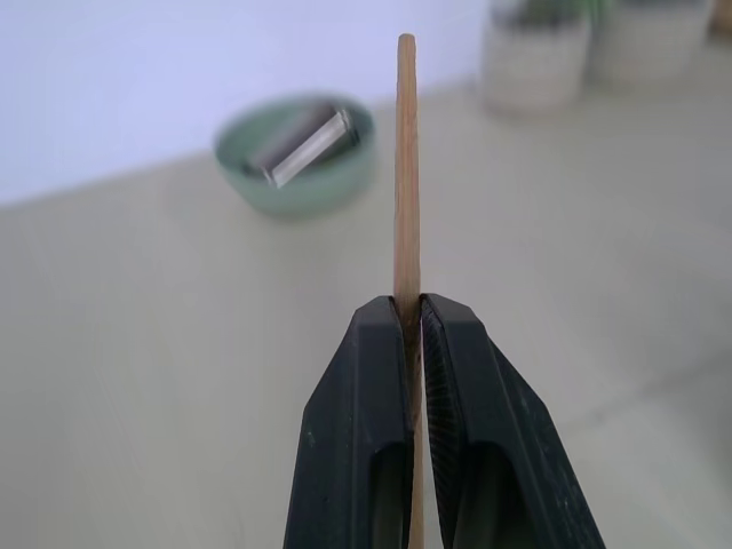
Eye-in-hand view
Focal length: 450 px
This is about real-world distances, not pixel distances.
Calculate the distance from pixel (622, 424) to pixel (361, 339). Answer: Roughly 21.6 cm.
Calculate the distance from pixel (390, 379) to pixel (285, 181). Answer: Roughly 32.6 cm.
Calculate the distance from pixel (292, 161) to pixel (374, 371). Answer: Roughly 33.5 cm.
Where along the depth axis is pixel (622, 424), counting from the camera? Answer: Roughly 23.1 cm.
Pixel (285, 181) vs pixel (374, 371): how much deeper into the scene is the first? Answer: Roughly 30.3 cm.
